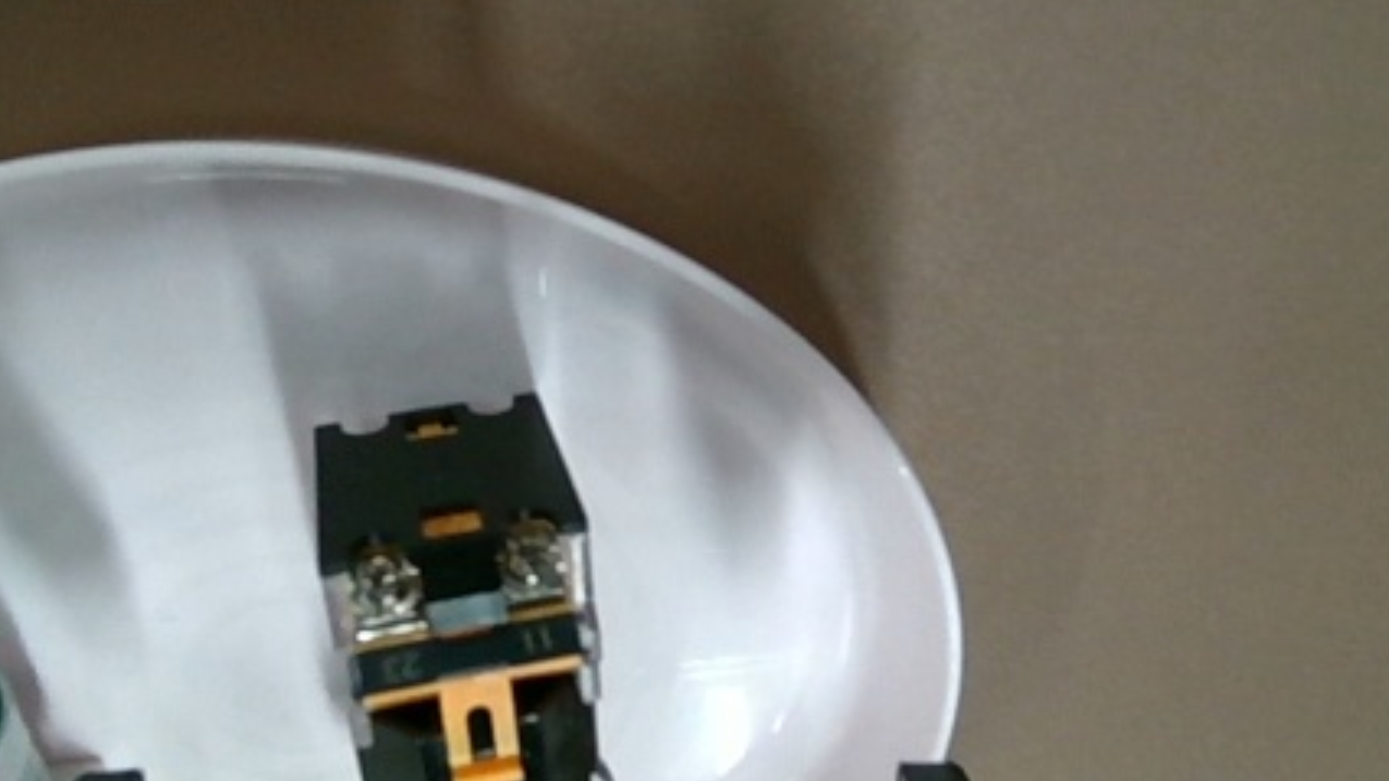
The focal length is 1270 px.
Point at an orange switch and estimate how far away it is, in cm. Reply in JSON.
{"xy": [465, 664], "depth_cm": 13.6}
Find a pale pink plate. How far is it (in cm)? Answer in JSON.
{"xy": [730, 426], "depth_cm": 15.9}
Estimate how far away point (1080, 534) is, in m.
0.19
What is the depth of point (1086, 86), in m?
0.15
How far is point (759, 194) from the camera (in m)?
0.15
